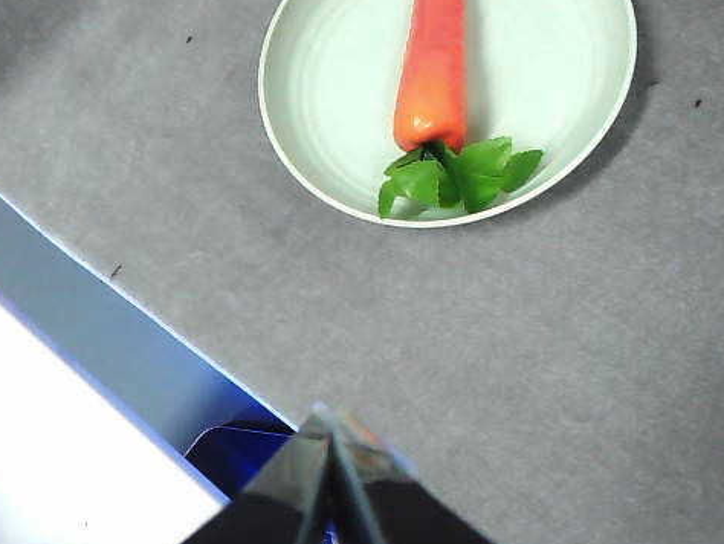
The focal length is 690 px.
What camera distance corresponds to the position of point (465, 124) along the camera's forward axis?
36.4 cm

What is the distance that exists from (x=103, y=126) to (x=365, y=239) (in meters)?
0.195

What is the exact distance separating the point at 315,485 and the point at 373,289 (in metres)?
0.270

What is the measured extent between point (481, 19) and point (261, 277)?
0.639 ft

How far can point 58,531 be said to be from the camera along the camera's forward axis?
0.380m

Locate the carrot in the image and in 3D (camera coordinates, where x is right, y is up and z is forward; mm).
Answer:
(433,46), at (37, 119, 371)

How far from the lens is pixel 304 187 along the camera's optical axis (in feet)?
1.230

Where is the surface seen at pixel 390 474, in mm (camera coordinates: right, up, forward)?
(4, -30, 103)

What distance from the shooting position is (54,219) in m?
0.426

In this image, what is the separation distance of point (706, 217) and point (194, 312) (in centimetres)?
27.0

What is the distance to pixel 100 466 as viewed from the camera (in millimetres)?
409

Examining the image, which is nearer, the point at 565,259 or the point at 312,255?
the point at 565,259

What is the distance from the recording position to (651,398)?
1.064 feet

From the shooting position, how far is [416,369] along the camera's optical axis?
352mm

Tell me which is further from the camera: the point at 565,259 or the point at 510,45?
the point at 510,45

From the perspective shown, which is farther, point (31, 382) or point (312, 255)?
point (31, 382)

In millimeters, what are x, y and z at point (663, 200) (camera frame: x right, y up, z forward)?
(150, 35, 352)

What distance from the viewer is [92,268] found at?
0.410 meters
